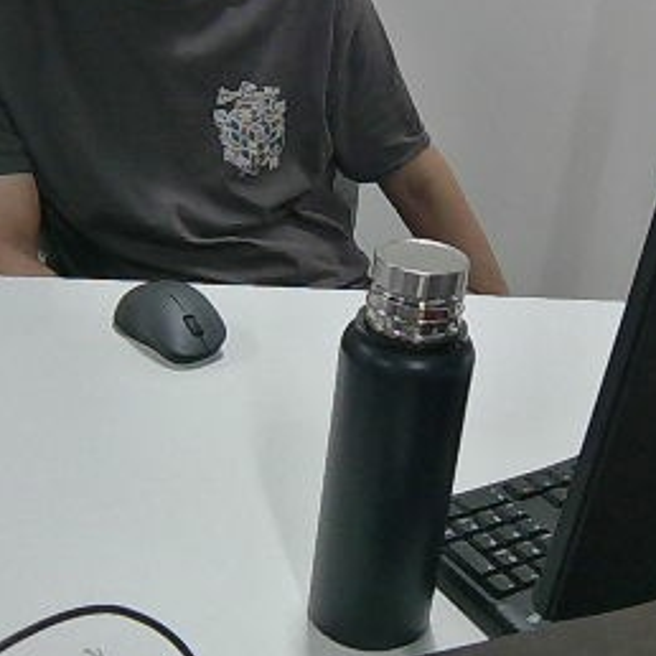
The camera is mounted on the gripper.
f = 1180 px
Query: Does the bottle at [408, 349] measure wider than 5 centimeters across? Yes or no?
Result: yes
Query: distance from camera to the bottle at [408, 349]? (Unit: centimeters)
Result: approx. 58.4 centimeters
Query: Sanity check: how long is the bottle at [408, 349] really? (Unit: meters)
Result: approx. 0.229 meters
